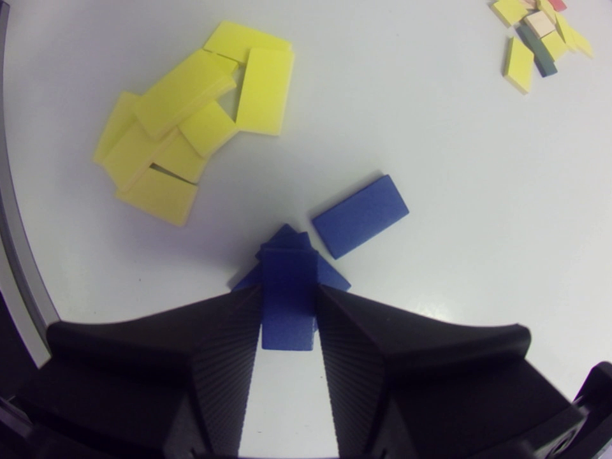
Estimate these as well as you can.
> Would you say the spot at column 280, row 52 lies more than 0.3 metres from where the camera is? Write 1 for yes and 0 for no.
0
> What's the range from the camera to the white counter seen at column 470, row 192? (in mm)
Maybe 140 millimetres.
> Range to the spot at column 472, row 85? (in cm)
Looks like 13.6 centimetres.
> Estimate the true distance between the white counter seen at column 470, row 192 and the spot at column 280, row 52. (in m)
I get 0.120 metres.
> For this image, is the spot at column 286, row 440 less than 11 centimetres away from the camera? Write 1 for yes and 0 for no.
0
